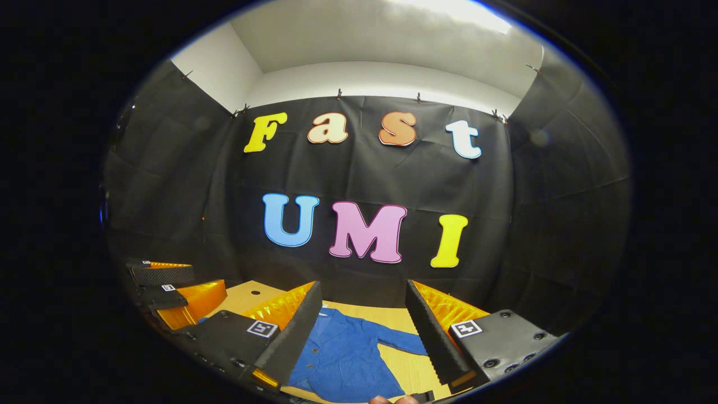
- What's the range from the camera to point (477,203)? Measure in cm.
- 76.0 centimetres.
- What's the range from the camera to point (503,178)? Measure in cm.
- 73.6 centimetres.
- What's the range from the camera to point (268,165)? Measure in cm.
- 85.6 centimetres.
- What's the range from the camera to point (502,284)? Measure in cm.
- 61.7 centimetres.
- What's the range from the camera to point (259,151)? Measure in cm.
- 86.6 centimetres.
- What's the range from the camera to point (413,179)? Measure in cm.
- 80.1 centimetres.
